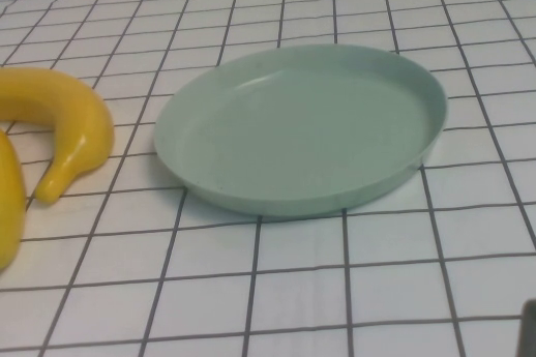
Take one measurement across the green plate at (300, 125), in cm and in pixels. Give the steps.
Actual size ≈ 18.4 cm
Edges: (156, 150), (447, 112)
Apparent size = √((447 − 156)² + (150 − 112)²) = 293 px
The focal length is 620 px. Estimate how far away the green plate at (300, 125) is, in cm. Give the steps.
Distance from the camera = focal length × actual size / apparent size = 620 × 18.4 / 293 = 38.9 cm
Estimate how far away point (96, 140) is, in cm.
38.8
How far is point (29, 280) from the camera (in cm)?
32.5
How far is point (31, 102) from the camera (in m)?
0.421
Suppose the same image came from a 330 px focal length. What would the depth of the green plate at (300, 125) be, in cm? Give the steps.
Distance from the camera = focal length × actual size / apparent size = 330 × 18.4 / 293 = 20.7 cm
